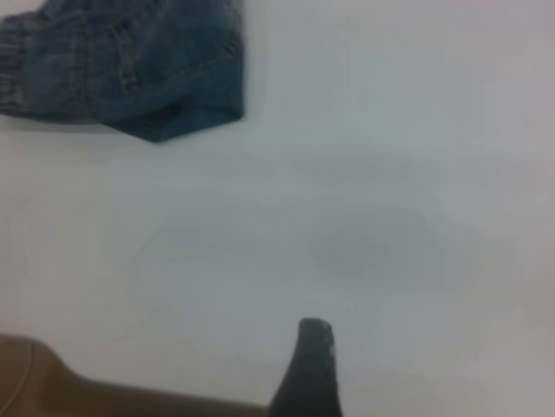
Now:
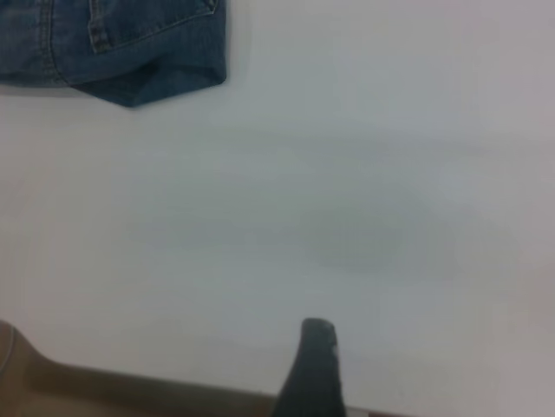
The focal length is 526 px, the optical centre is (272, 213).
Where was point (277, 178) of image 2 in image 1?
[291, 208]
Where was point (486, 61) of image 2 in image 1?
[483, 100]
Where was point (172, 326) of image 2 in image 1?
[194, 345]
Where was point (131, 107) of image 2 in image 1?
[157, 142]
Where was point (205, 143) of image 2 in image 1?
[225, 175]
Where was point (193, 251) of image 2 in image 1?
[214, 275]
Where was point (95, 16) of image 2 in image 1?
[125, 61]
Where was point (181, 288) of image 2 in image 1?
[202, 310]
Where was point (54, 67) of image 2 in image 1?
[87, 107]
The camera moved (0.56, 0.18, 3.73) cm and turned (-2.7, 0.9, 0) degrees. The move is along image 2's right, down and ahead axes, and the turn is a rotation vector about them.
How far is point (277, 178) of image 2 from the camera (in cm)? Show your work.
Same point in image 1: (291, 208)
Lens distortion: small
Without the rotation = (291, 208) rotated by (2.7, -0.9, 0) degrees = (283, 183)
Shift in x = 283 − 277 = 6 px, too small to triangulate
Estimated depth ≈ 45.8 cm
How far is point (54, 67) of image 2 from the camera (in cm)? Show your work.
Same point in image 1: (87, 107)
Lens distortion: small
Without the rotation = (87, 107) rotated by (2.7, -0.9, 0) degrees = (76, 80)
Shift in x = 76 − 54 = 22 px
Pixels from centre = 76 − 272 = -196 px
Depth = (focal length × move right − pixels from centre × move ahead) ÷ shift = (526 × 0.56 − (-196) × 3.73) ÷ 22 = (294.56 − (-731.08)) ÷ 22 = 1025.64 ÷ 22 = 46.6 cm
